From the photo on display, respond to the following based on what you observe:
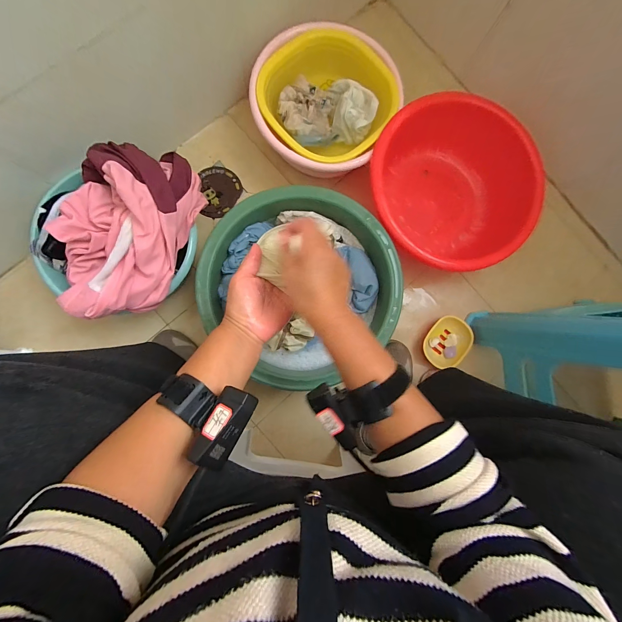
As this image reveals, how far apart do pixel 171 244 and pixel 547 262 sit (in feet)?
2.839

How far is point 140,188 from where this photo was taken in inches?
17.28

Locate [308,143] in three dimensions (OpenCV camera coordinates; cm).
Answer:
(-0.4, -34.8, 57.9)

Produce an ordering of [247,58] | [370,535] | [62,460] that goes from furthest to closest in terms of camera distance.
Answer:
1. [247,58]
2. [62,460]
3. [370,535]

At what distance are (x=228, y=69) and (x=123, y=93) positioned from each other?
0.240 m

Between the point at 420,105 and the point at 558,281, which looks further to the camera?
the point at 558,281

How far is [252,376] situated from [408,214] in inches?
21.20

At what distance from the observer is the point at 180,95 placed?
0.614 meters

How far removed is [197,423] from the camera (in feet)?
0.838

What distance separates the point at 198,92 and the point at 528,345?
87.8cm

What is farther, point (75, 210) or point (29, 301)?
point (29, 301)

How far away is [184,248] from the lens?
0.526m

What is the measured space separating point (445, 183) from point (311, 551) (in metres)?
0.789

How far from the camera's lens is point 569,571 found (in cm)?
19.7

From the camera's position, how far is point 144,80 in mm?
559

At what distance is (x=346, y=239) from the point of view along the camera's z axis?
1.936ft

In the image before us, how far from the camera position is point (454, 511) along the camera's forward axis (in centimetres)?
22.5

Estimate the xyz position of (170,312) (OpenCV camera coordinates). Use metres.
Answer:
(-0.322, 0.003, 0.638)

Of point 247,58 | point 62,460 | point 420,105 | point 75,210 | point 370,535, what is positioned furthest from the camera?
point 247,58

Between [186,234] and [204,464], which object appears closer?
[204,464]

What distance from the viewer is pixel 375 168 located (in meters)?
0.549

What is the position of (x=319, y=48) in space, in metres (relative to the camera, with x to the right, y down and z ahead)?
(0.018, -0.546, 0.581)

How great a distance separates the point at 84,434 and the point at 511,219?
32.62 inches
